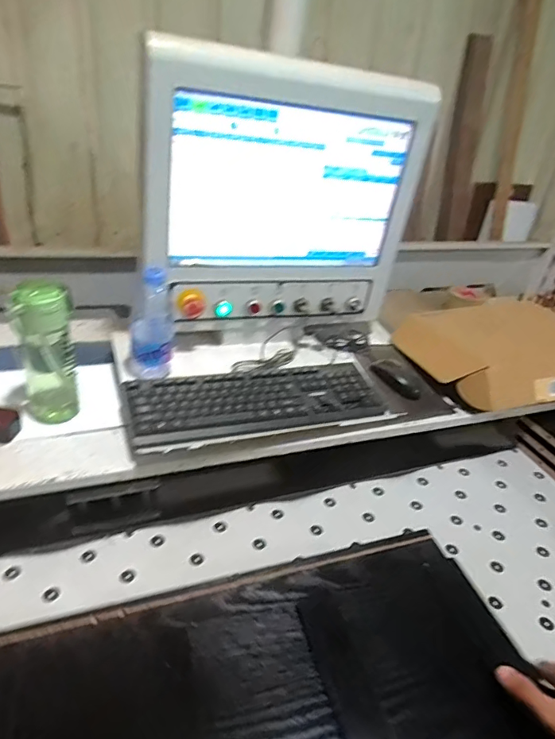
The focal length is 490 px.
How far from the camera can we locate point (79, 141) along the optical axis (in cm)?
167.3

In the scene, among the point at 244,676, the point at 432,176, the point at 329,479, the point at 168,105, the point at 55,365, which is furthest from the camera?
the point at 432,176

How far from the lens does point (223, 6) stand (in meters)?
1.542

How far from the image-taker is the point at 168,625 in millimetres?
572

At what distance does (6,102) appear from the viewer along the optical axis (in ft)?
5.073

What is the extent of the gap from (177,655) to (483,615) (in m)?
0.368

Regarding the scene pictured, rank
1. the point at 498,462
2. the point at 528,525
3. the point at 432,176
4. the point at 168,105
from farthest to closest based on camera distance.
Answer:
the point at 432,176 → the point at 498,462 → the point at 528,525 → the point at 168,105

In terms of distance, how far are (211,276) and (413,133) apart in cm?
43.3

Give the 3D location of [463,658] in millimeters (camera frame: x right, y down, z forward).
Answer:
(211, 329, 557)

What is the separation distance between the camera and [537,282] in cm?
170.8

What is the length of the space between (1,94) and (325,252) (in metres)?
1.302

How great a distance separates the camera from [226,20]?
5.122 feet

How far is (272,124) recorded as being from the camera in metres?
0.754

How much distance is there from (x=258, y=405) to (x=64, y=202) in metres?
1.363

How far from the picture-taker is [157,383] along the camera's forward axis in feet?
2.606

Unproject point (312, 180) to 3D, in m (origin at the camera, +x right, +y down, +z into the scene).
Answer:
(0.059, -0.325, 0.841)

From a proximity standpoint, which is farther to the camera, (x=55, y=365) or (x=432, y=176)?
(x=432, y=176)

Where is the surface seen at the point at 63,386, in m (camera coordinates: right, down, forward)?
(-0.348, 0.028, 0.795)

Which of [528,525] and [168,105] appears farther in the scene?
[528,525]

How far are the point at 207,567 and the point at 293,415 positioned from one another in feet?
0.874

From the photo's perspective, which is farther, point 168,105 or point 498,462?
point 498,462

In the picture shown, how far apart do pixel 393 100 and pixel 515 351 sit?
2.164 feet

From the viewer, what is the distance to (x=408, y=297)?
1342 mm
